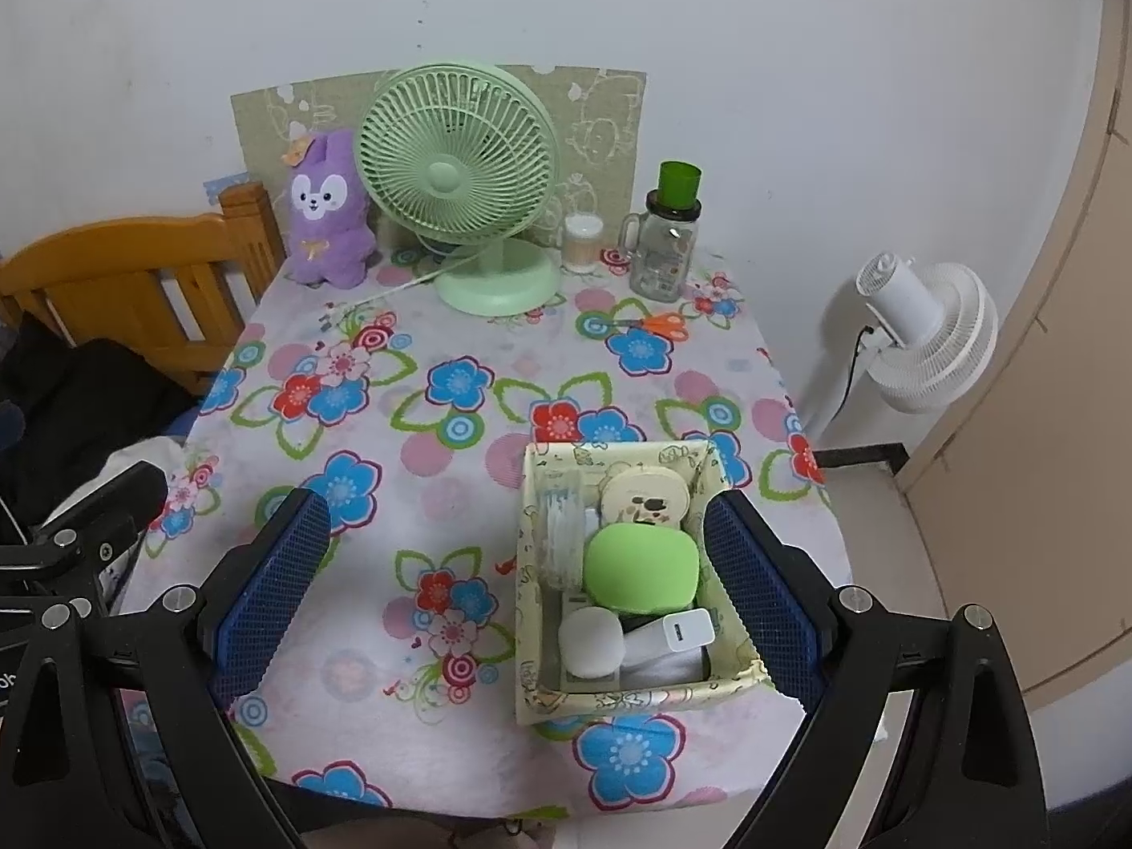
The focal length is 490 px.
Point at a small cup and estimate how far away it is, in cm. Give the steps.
Position in the image: (584, 228)
Opposite edges: (574, 273), (585, 213)
Size in the image = sqrt((585 - 574)**2 + (273 - 213)**2) = 61 px
Physical size ~ 8.9 cm
Distance from the camera = focal length * physical size / size in the image = 490 * 8.9 / 61 = 71.5 cm
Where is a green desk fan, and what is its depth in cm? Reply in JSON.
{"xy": [454, 144], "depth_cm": 43.9}
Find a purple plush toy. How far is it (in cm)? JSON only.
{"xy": [329, 238], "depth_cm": 63.8}
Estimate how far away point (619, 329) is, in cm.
62.0
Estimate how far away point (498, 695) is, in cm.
31.5
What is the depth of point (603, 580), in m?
0.344
